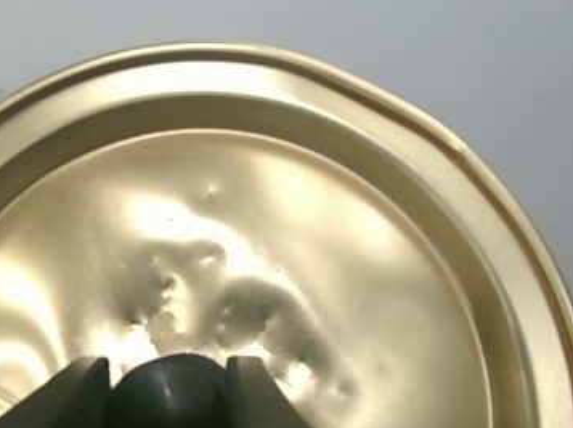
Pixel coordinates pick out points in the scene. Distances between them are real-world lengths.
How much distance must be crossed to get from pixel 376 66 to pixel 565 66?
0.413ft

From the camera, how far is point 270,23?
0.339m

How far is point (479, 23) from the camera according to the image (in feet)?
1.222

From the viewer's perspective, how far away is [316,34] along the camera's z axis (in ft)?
1.138

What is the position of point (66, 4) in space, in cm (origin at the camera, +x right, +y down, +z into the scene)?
(-11.2, -10.7, 31.0)

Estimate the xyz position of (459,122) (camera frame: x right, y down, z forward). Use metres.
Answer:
(0.103, -0.055, 0.385)

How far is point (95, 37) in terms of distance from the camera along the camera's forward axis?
31.6 cm

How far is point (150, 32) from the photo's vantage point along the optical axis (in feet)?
1.059

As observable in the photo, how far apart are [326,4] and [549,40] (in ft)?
0.470

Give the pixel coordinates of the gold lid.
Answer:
[353,262]

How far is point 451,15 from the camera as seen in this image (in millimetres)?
366

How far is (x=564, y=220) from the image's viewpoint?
0.429m

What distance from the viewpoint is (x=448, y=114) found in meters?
0.381
